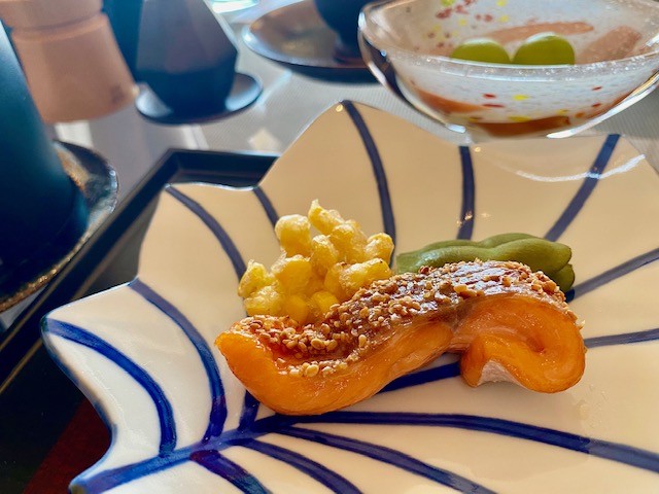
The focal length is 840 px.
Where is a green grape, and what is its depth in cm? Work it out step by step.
Pixel: (482, 51)
Opposite edges: (454, 49), (508, 55)
Apparent span = √((508 − 454)² + (55 − 49)²) = 54 px
True span ≈ 2.0 cm
Depth = focal length × true span / apparent span = 840 × 2.0 / 54 = 31.1 cm
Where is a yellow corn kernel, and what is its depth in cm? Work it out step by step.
Pixel: (362, 275)
Opposite edges: (341, 284), (387, 265)
Apparent span = √((387 − 341)² + (284 − 265)²) = 50 px
True span ≈ 1.4 cm
Depth = focal length × true span / apparent span = 840 × 1.4 / 50 = 23.5 cm
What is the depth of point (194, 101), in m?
0.341
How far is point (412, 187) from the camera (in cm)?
27.4
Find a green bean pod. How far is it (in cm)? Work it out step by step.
Pixel: (497, 250)
Opposite edges: (399, 254), (569, 256)
Apparent span = √((569 − 399)² + (256 − 254)²) = 170 px
True span ≈ 4.9 cm
Depth = focal length × true span / apparent span = 840 × 4.9 / 170 = 24.2 cm
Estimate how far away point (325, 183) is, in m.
0.275
